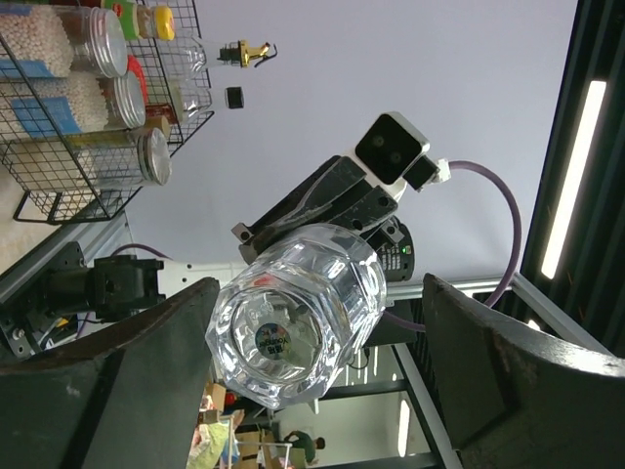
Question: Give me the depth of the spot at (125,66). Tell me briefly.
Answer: Roughly 0.378 m.

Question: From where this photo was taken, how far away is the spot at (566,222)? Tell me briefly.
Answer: That's 2.135 m.

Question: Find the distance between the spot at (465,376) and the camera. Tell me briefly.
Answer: The camera is 0.102 m from the spot at (465,376).

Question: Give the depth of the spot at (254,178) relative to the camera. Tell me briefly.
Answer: I'd say 0.804 m.

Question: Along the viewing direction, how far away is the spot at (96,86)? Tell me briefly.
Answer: The camera is 0.379 m from the spot at (96,86).

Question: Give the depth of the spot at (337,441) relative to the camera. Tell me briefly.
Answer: The spot at (337,441) sits about 4.693 m away.

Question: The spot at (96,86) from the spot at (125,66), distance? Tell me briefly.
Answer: The distance is about 0.036 m.

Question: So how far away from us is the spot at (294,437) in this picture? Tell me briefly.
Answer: Maybe 4.685 m.

